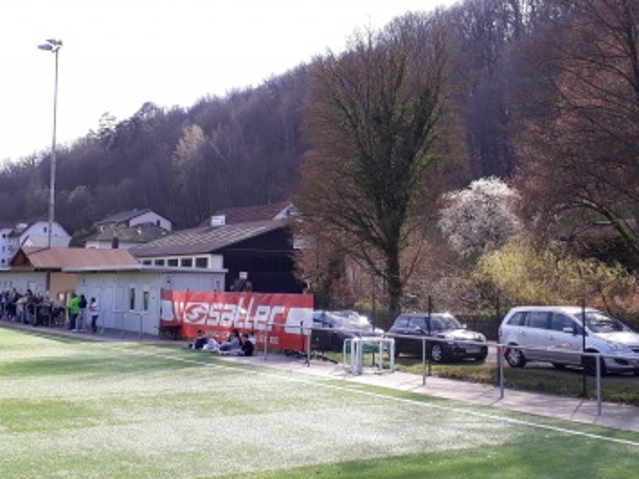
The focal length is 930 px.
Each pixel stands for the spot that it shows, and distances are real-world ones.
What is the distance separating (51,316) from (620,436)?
3664cm

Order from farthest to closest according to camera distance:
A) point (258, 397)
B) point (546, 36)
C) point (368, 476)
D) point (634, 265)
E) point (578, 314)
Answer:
point (634, 265), point (546, 36), point (578, 314), point (258, 397), point (368, 476)

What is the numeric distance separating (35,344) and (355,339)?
14705 mm

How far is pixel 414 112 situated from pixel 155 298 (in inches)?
544

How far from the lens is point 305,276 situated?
48962mm

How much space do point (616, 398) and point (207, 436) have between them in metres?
9.33

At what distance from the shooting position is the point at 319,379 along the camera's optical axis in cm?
2246

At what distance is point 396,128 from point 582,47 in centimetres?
1085

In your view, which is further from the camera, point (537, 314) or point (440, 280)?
point (440, 280)

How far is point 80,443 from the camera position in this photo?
516 inches

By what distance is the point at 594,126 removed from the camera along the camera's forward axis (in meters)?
30.3

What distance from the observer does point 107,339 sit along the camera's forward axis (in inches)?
1453

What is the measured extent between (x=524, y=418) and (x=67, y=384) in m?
10.1

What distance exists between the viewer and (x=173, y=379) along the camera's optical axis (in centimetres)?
2203

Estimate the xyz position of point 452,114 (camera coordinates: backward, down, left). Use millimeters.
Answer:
(-41940, -5645, -6011)

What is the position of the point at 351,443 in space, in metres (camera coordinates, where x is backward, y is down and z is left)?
(-13.44, 2.92, -0.47)

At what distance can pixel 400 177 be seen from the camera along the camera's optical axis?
40.8 m

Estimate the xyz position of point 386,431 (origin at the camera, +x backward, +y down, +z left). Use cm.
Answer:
(-1467, 300, -104)

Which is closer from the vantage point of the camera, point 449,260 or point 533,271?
point 533,271

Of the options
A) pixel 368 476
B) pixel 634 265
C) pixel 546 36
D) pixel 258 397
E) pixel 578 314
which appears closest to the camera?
pixel 368 476

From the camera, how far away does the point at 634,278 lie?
39267mm

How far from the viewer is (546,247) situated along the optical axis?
34.9 metres

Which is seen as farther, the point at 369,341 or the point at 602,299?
the point at 602,299
